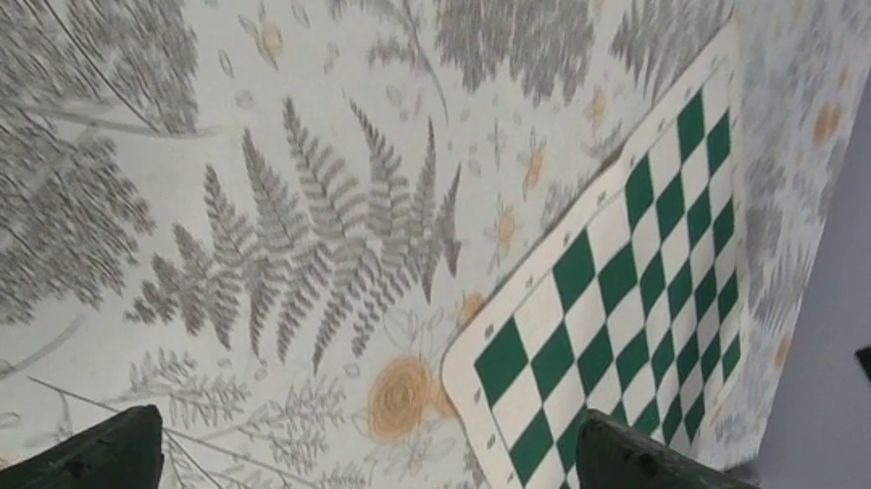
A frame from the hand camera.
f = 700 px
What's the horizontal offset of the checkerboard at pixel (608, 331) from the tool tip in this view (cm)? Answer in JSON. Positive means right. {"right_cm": 15.1}
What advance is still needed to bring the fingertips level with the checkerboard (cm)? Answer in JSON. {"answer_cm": 20.1}
